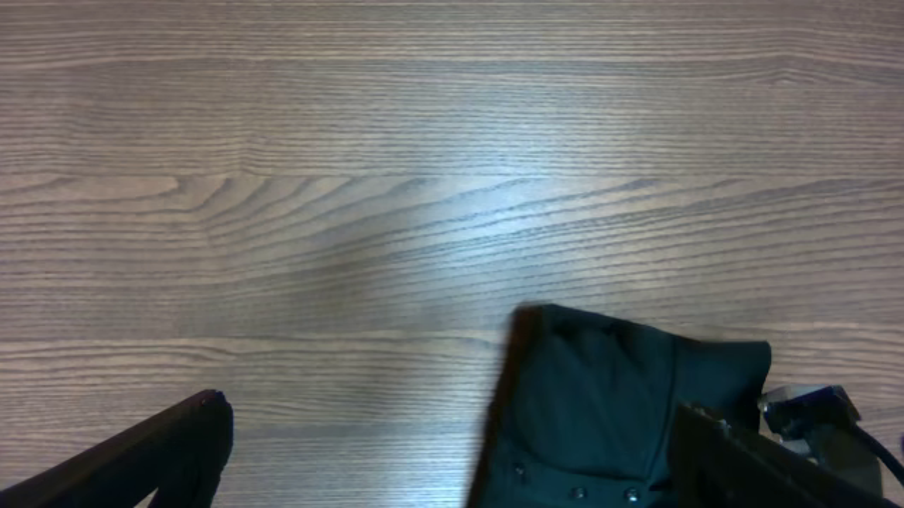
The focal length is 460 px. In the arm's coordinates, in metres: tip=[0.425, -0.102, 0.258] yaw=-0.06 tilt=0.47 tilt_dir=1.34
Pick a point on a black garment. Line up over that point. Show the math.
Black garment: at (603, 373)
Spot straight below the gripper: (422, 299)
Gap right in the picture: about 0.134 m
Gap up in the picture: about -0.052 m
Picture right, in the arm's axes = (cos(yaw), sin(yaw)) = (cos(-0.06), sin(-0.06)) = (0.998, -0.060)
Picture up, in the arm's axes = (-sin(yaw), cos(yaw)) = (0.060, 0.998)
Move = gap right * picture right + gap up * picture up = 0.134 * (0.998, -0.060) + (-0.052) * (0.060, 0.998) = (0.131, -0.060) m
Goal = tip + move = (0.425, -0.102) + (0.131, -0.060) = (0.556, -0.162) m
Length of the move = sqrt(0.131^2 + (-0.060)^2) = 0.144 m
Lined up already (within 0.02 m)? 0.144 >= 0.02, so no
